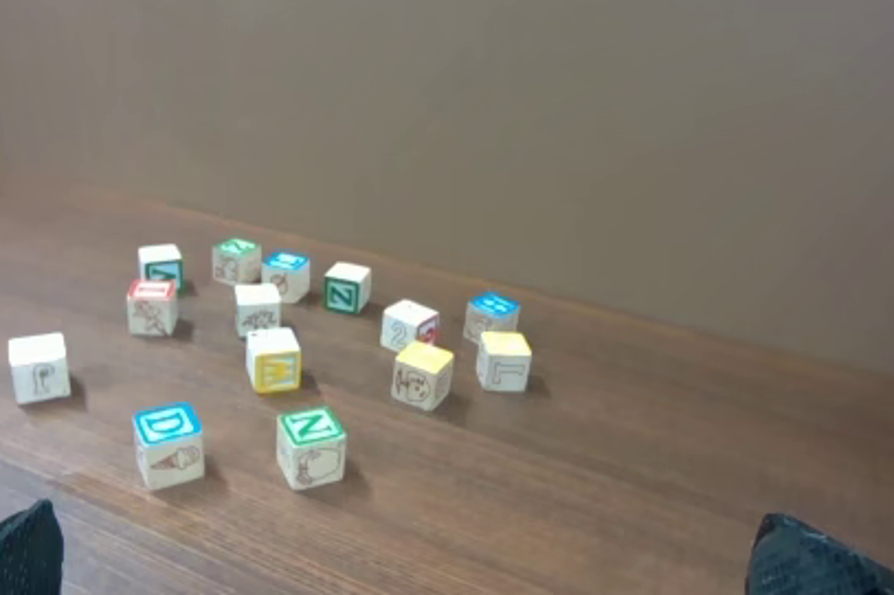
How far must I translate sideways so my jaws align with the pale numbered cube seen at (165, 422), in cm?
12.8 centimeters left

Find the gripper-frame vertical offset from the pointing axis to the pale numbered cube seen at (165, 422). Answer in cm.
14.9 centimeters down

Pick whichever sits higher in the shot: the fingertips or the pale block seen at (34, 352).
the pale block seen at (34, 352)

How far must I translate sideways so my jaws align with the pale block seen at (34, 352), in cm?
22.5 centimeters left

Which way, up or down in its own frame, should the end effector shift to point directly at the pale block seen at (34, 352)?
down

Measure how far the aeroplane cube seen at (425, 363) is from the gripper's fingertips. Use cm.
36.1 centimeters

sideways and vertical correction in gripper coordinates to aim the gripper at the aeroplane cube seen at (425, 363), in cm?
1.0 centimeters right; 16.3 centimeters down

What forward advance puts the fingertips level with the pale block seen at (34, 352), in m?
0.297 meters

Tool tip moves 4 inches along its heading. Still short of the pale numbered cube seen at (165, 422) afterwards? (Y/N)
Y

